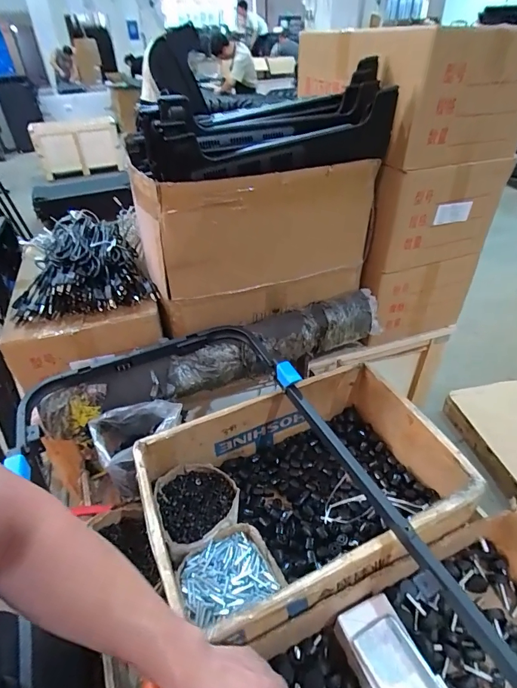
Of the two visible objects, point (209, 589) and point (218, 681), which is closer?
point (218, 681)

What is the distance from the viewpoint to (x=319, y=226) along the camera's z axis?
961 mm

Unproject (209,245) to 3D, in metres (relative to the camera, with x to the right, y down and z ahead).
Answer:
(-0.106, -0.214, 0.847)

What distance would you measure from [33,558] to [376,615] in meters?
0.485

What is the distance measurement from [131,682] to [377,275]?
1.001 metres

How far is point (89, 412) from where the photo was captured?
32.28 inches

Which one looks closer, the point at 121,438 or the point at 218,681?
the point at 218,681

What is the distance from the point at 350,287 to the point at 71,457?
905mm

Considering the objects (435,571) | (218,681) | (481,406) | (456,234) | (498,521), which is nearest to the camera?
(218,681)

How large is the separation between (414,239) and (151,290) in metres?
0.673

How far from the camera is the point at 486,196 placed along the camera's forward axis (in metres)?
1.008

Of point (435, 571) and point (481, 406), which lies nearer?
point (435, 571)

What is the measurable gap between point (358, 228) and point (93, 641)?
36.55 inches

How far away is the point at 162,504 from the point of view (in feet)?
2.396

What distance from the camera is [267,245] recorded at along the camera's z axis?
0.942 m

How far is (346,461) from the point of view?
24.65 inches

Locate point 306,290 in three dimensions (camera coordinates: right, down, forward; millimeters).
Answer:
(125, -140, 1013)

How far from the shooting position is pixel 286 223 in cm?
92.6

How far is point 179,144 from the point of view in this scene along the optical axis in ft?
2.278

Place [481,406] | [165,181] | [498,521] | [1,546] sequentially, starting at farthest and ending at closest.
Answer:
[481,406], [165,181], [498,521], [1,546]

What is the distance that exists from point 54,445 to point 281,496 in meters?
0.679

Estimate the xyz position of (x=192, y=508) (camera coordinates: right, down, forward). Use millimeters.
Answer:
(-124, 310, 732)

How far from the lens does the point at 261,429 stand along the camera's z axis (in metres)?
0.841
